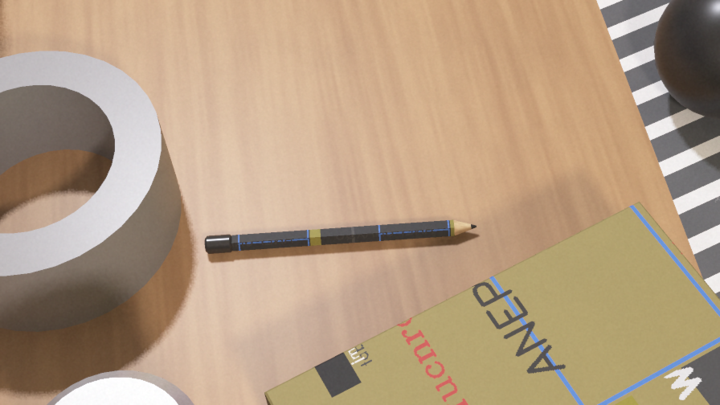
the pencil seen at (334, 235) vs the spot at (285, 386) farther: the pencil seen at (334, 235)
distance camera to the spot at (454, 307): 40.8 centimeters
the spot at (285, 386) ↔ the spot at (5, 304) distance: 13.9 centimeters
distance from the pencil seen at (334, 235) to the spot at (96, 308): 10.5 centimeters
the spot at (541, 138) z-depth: 52.5 centimeters
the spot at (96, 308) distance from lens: 47.8 centimeters
